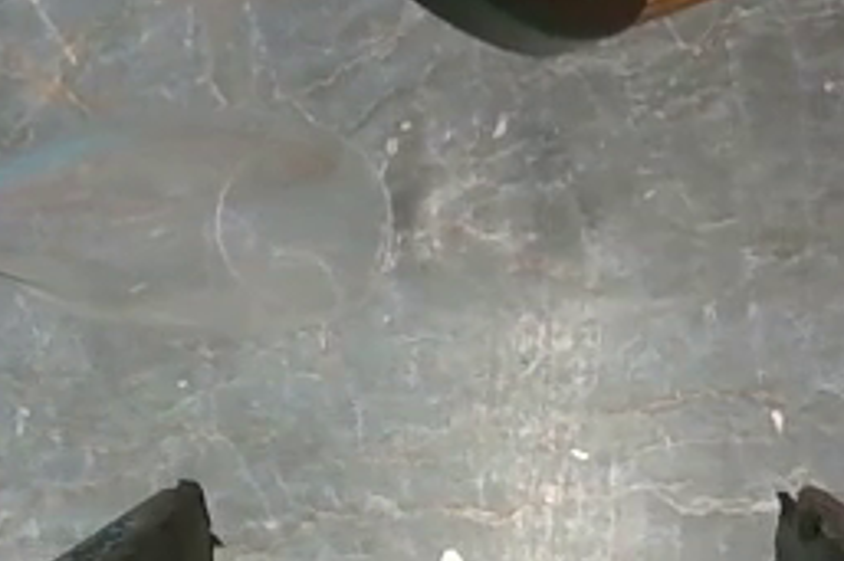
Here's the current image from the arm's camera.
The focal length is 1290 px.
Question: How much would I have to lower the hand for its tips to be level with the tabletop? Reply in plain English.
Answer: The drop is 223mm.

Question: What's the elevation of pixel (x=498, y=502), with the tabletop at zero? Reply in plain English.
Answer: It's 0mm up.

